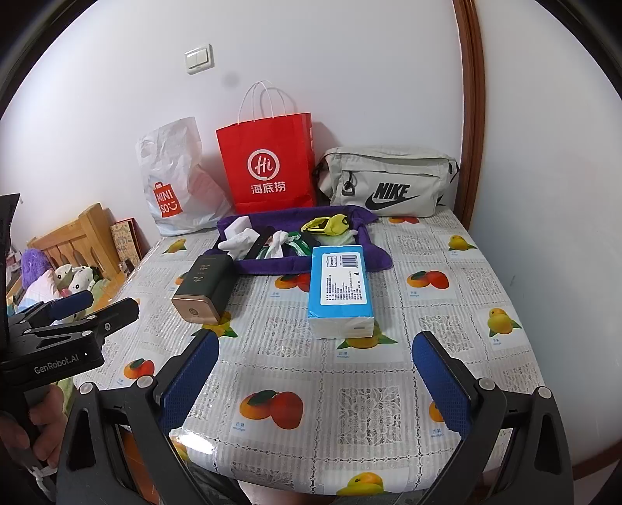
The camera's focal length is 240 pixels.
est. distance the blue tissue pack located at column 340, row 288 to the purple cloth tray located at column 272, row 266 (m) ... 0.16
the dark green tin located at column 204, row 286 z-depth (m) ... 0.37
viewer distance to the purple cloth tray located at column 272, row 266 (m) ... 0.45
nearer the camera, the spot at pixel column 435, row 305 or the spot at pixel column 452, row 144 ... spot at pixel column 435, row 305
the dark green tin located at column 204, row 286 ↔ the spot at pixel column 296, row 117 distance (m) ... 0.42
